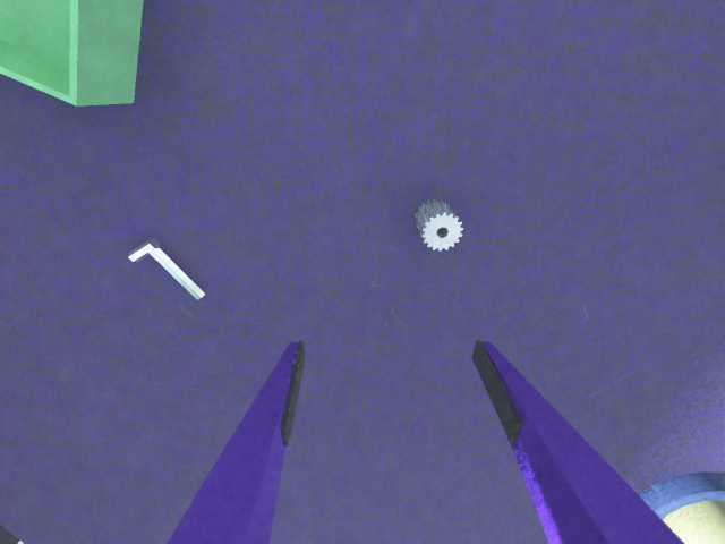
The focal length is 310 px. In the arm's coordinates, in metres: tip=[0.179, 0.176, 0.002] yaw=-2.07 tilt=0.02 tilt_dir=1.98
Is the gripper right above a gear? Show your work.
Gear: at (435, 221)
Where the gripper would land: (380, 273)
Gap right in the image ≈ 0.023 m
Gap up in the image ≈ 0.043 m
Image right, in the arm's axes = (cos(yaw), sin(yaw)) = (cos(-2.07), sin(-2.07)) = (-0.479, -0.878)
Image up, in the arm's axes = (-sin(yaw), cos(yaw)) = (0.878, -0.479)
Move = gap right × image right + gap up × image up = 0.023 × (-0.479, -0.878) + 0.043 × (0.878, -0.479) = (0.027, -0.041) m
New position = tip + move = (0.179, 0.176) + (0.027, -0.041) = (0.206, 0.135) m
Length of the move = √(0.027² + (-0.041)²) = 0.049 m
Lined up (within 0.02 m)? 0.049 ≥ 0.02, so no
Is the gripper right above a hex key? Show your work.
Hex key: at (167, 264)
Where the gripper would land: (380, 273)
Gap right in the image ≈ -0.124 m
Gap up in the image ≈ 0.009 m
Image right, in the arm's axes = (cos(yaw), sin(yaw)) = (cos(-2.07), sin(-2.07)) = (-0.479, -0.878)
Image up, in the arm's axes = (-sin(yaw), cos(yaw)) = (0.878, -0.479)
Move = gap right × image right + gap up × image up = -0.124 × (-0.479, -0.878) + 0.009 × (0.878, -0.479) = (0.067, 0.105) m
New position = tip + move = (0.179, 0.176) + (0.067, 0.105) = (0.246, 0.281) m
Length of the move = √(0.067² + 0.105²) = 0.125 m
Lined up (within 0.02 m)? 0.125 ≥ 0.02, so no
